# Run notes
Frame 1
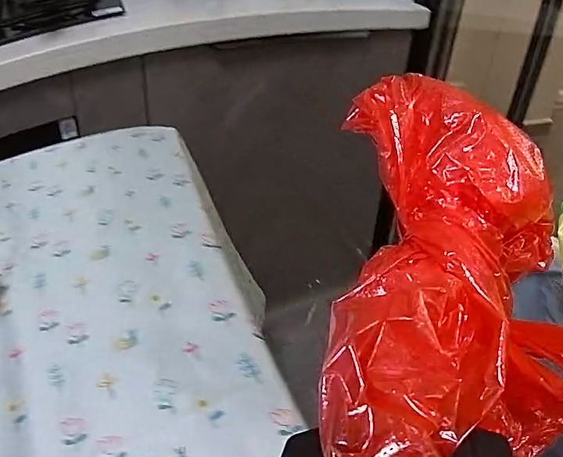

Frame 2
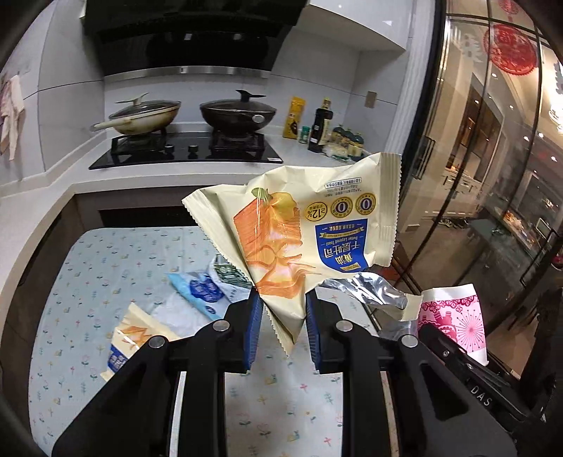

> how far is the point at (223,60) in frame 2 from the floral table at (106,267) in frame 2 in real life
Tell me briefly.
Estimated: 999 mm.
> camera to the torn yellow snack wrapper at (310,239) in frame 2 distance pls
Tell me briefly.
Depth: 134 mm.
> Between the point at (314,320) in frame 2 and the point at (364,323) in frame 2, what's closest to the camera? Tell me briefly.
Looks like the point at (314,320) in frame 2.
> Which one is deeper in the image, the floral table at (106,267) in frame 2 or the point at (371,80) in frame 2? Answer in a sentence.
The point at (371,80) in frame 2 is the farther one.
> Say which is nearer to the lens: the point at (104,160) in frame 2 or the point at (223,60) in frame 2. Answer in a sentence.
That would be the point at (104,160) in frame 2.
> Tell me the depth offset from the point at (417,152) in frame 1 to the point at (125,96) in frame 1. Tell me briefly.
594 mm farther.
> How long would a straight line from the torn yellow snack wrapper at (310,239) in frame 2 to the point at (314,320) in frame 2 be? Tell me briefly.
About 58 mm apart.
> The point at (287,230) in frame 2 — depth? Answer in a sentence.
The point at (287,230) in frame 2 sits about 127 mm away.
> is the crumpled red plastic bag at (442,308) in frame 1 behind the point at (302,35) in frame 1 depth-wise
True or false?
false
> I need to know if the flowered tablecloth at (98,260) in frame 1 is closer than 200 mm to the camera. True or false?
false
